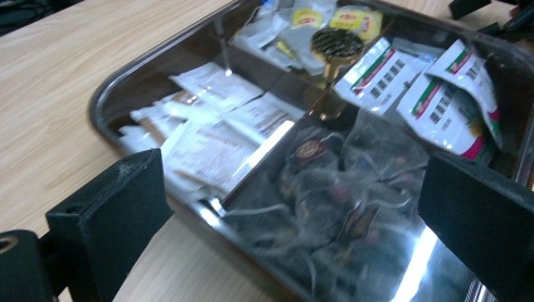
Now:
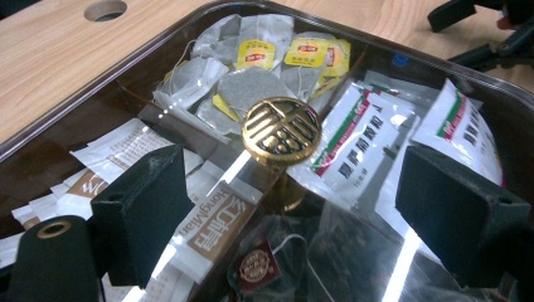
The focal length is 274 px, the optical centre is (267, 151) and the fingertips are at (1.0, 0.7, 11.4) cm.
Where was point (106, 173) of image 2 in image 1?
[195, 92]
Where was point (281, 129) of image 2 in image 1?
[336, 44]
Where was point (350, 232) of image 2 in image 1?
[378, 132]
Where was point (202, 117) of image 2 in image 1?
[269, 55]
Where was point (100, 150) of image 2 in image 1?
[189, 78]
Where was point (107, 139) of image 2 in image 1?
[193, 72]
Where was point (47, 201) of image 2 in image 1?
[153, 108]
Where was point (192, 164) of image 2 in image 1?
[256, 93]
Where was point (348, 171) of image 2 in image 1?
[376, 94]
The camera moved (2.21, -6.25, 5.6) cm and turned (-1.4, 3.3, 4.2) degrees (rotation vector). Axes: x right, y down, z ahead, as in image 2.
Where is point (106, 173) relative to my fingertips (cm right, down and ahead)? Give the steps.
In image 1: (195, 92)
Lens distortion: small
Corrected for the turn = (195, 92) rotated by (1.4, -3.3, -4.2) degrees = (173, 90)
Shift in y = 90 - 173 = -83 px
Pixels from centre = 90 - 151 = -61 px
Depth = (focal length * move down - pixels from centre * move ahead) / shift = (274 * (-6.25) - (-61) * 5.6) / (-83) = (-1712.5 - (-341.6)) / (-83) = -1370.9 / (-83) = 16.5 cm
Right of the camera = (x - centre x) * depth / focal length = (106 - 267) * 16.5 / 274 = -9.7 cm
Down from the camera = (y - centre y) * depth / focal length = (173 - 151) * 16.5 / 274 = 1.3 cm
From the fingertips = (right, down, depth) - fingertips = (-9.7, 1.3, 16.5) - (1.0, 0.7, 11.4) = (-10.7, 0.6, 5.1) cm
Between the fingers? no
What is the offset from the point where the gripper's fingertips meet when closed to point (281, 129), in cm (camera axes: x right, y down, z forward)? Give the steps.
In image 1: (336, 44)
Lens distortion: small
Corrected for the turn = (336, 44) rotated by (1.4, -3.3, -4.2) degrees = (312, 33)
Shift in y = 33 - 129 = -96 px
Pixels from centre = 33 - 151 = -118 px
Depth = (focal length * move down - pixels from centre * move ahead) / shift = (274 * (-6.25) - (-118) * 5.6) / (-96) = (-1712.5 - (-660.8)) / (-96) = -1051.7 / (-96) = 11.0 cm
Right of the camera = (x - centre x) * depth / focal length = (281 - 267) * 11.0 / 274 = 0.6 cm
Down from the camera = (y - centre y) * depth / focal length = (129 - 151) * 11.0 / 274 = -0.9 cm
From the fingertips = (right, down, depth) - fingertips = (0.6, -0.9, 11.0) - (1.0, 0.7, 11.4) = (-0.4, -1.6, -0.4) cm
Between the fingers? maybe
